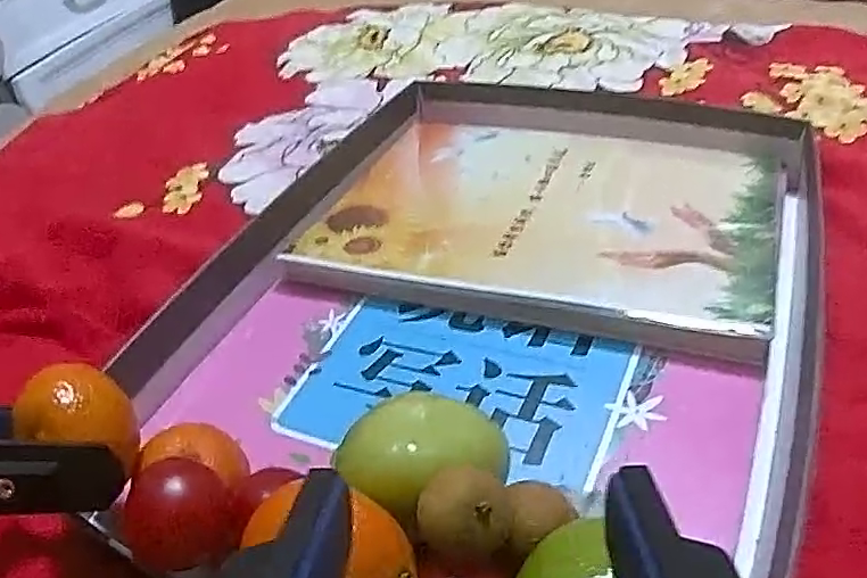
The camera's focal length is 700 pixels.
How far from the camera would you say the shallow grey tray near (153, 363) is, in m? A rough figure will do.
0.25m
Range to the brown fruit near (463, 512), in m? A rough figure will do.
0.16m
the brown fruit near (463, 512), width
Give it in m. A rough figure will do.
0.02m
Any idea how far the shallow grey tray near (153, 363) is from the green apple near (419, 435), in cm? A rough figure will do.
13cm
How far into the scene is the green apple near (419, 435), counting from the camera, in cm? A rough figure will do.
18cm
